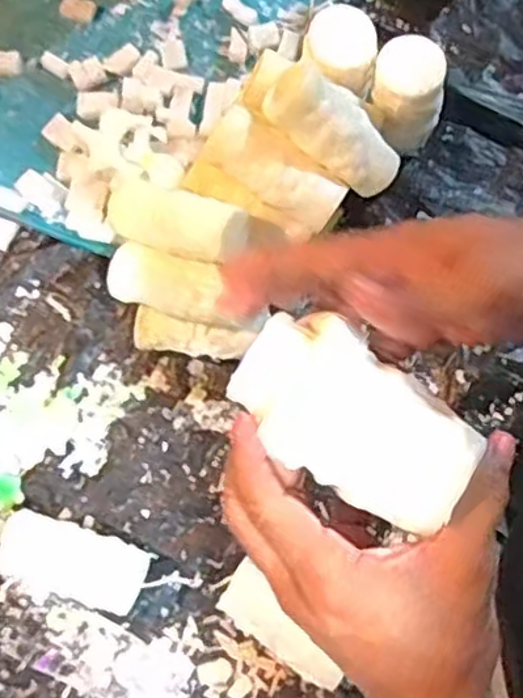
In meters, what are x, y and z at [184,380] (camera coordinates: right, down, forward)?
(-0.068, 0.026, 0.723)

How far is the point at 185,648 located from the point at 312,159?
410 millimetres

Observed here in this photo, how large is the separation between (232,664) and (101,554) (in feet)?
0.454

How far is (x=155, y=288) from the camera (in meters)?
0.669

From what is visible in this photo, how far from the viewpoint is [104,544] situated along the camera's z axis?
682 millimetres

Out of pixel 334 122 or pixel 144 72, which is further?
pixel 144 72

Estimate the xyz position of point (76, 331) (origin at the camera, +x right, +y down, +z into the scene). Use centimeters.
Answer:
(-16.7, -1.8, 74.1)

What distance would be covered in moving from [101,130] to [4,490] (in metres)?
0.331

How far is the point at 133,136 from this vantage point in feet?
2.437

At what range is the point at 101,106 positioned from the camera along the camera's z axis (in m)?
0.746

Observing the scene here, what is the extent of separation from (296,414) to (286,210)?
0.951ft

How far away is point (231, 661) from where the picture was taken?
2.232ft

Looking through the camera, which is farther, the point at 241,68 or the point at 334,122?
the point at 241,68

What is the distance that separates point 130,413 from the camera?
28.41 inches

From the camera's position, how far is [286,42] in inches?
29.82

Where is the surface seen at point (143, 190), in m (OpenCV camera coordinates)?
(-0.099, -0.135, 0.673)

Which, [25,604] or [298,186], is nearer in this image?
[298,186]

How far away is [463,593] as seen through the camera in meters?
0.354

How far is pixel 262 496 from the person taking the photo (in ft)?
1.193

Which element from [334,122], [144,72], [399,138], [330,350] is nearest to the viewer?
[330,350]

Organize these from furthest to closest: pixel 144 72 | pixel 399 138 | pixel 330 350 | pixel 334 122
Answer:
pixel 144 72
pixel 399 138
pixel 334 122
pixel 330 350

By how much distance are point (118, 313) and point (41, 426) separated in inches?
4.62

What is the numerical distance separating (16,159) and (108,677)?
1.536 ft
